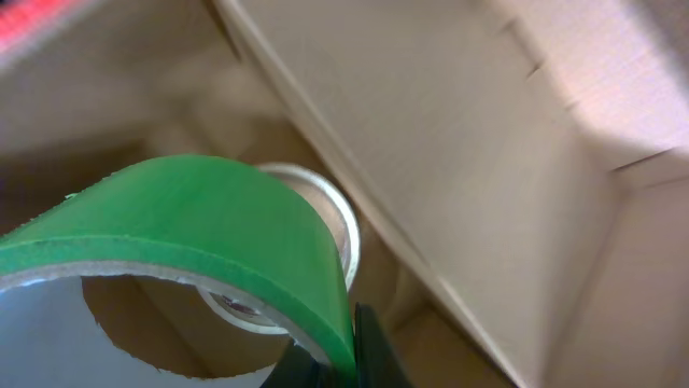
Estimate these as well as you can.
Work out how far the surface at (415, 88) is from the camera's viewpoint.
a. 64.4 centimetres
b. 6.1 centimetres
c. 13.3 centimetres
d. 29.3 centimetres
c.
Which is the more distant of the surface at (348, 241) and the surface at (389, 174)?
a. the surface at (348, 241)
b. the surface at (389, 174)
a.
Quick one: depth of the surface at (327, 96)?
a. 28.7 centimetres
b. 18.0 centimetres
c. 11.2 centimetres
c.
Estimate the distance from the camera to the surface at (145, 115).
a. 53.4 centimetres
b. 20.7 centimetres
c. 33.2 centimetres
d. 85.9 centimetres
b.
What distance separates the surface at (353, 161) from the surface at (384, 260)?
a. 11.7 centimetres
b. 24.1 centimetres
a.
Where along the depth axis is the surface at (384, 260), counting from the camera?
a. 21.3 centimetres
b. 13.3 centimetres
a.
